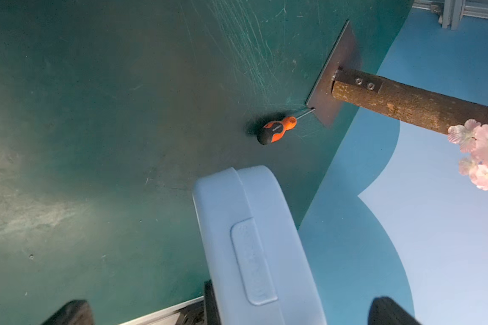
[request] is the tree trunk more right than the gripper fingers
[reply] Yes
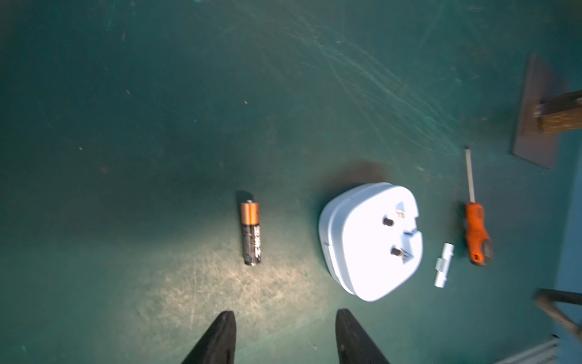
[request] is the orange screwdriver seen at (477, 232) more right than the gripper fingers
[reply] Yes
